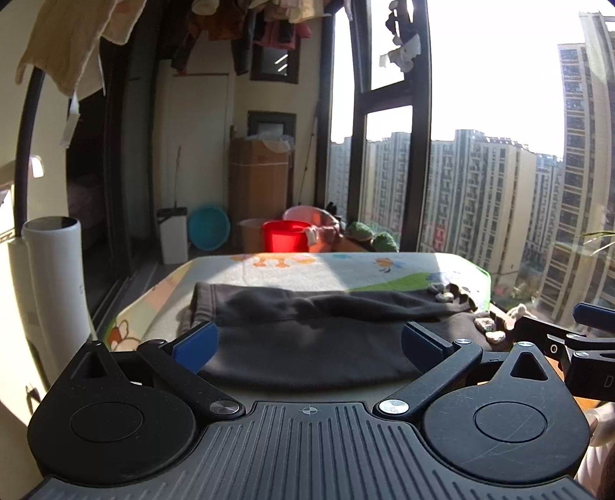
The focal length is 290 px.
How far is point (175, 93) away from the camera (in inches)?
75.98

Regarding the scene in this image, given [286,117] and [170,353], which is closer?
[170,353]

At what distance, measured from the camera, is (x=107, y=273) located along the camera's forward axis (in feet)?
5.018

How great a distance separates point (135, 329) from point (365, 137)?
178.4 centimetres

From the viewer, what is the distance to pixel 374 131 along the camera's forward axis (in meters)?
1.765

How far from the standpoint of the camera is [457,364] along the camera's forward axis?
7.8cm

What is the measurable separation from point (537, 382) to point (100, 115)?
1846 millimetres

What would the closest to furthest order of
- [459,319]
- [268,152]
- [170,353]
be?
1. [170,353]
2. [459,319]
3. [268,152]

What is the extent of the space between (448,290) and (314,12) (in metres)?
1.395

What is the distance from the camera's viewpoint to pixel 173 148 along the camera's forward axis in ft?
6.778

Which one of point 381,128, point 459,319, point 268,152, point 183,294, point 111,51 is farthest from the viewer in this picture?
point 268,152

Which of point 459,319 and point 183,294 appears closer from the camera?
point 459,319

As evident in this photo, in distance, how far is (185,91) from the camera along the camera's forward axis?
1950 mm

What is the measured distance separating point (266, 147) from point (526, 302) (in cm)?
191.2

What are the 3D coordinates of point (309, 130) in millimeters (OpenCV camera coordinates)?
(0, -1116, 2423)

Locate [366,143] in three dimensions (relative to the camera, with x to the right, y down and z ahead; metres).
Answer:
(0.394, -0.768, 1.860)

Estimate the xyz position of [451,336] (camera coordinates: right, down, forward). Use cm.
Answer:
(18.2, 10.4, 33.0)

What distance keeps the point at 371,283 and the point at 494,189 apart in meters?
0.875

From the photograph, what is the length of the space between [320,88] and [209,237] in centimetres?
164.7

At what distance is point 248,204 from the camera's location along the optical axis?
2178 mm

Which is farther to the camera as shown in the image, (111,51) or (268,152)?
(268,152)

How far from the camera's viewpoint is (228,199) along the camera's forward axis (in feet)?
7.601

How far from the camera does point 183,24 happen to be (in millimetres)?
956
